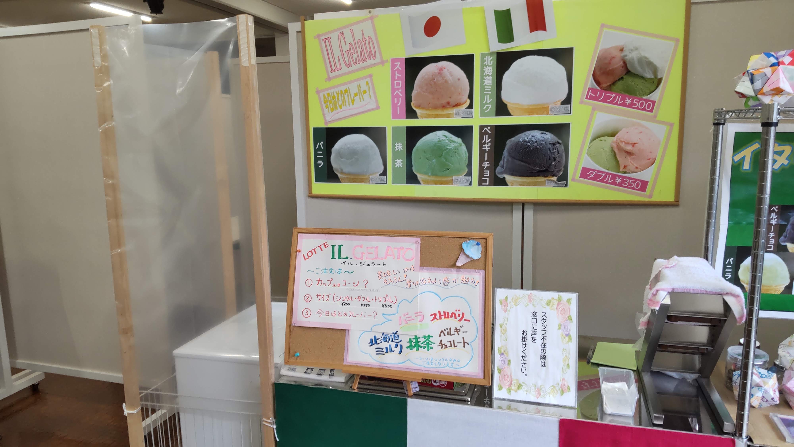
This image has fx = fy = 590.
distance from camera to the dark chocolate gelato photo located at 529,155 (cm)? I'd say 200.5 cm.
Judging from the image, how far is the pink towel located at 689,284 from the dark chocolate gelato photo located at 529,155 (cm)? Estimated: 79.0 cm.
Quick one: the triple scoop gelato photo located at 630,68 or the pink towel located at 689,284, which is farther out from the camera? The more distant is the triple scoop gelato photo.
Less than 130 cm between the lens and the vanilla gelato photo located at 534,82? No
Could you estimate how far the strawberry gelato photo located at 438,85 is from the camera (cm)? The strawberry gelato photo located at 438,85 sits about 205.3 cm away.
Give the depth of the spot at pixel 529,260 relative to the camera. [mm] It's 2107 mm away.
